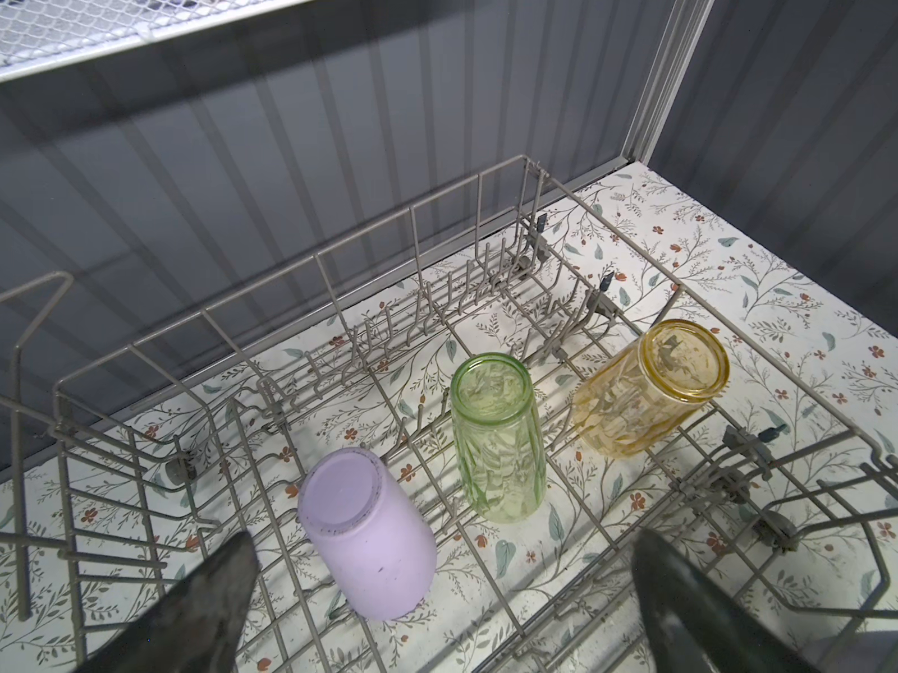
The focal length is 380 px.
Would the lilac cup survive a crop that discards everything to the left of the gripper?
No.

After spinning the image a half circle, would the dish rack at pixel (201, 482) lie left or right of centre?
Right.

Is the part of the dish rack at pixel (201, 482) lost if only the left half of the frame is kept?
No.

